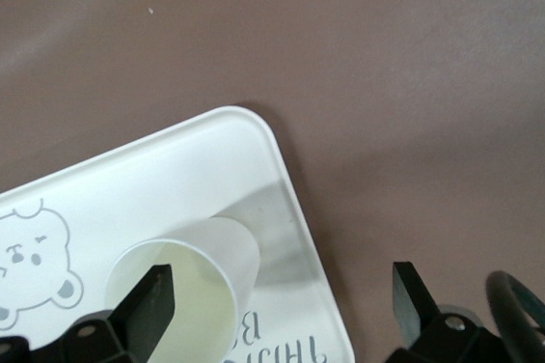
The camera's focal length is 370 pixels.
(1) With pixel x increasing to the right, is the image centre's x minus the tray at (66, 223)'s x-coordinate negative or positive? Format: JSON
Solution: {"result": "positive"}
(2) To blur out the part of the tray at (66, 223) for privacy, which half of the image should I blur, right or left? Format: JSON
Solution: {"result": "left"}
